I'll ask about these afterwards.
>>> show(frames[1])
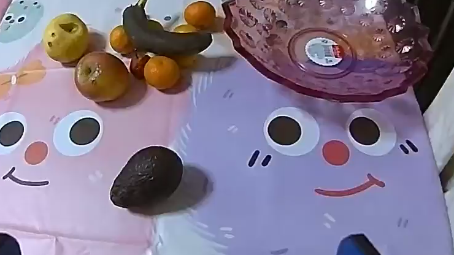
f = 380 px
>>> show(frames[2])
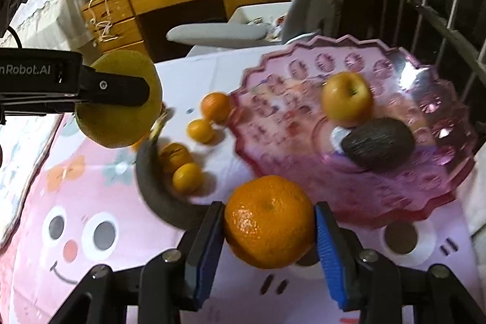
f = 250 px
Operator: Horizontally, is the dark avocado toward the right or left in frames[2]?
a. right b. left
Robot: a
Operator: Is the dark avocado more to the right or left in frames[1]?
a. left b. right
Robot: a
